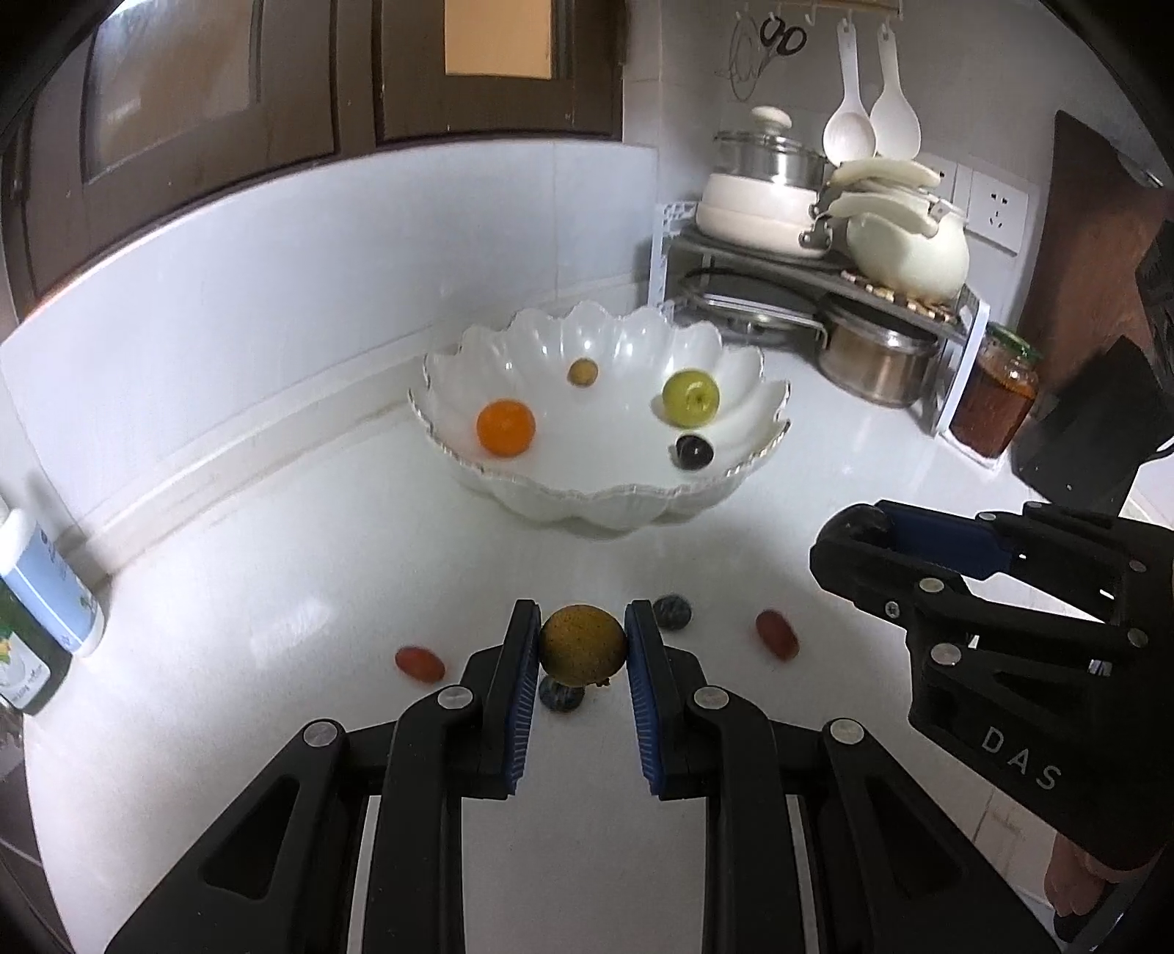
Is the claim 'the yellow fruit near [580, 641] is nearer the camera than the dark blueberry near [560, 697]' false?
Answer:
no
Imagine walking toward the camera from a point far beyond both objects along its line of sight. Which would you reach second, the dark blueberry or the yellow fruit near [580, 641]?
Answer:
the yellow fruit
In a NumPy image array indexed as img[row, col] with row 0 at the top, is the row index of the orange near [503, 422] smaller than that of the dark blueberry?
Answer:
yes
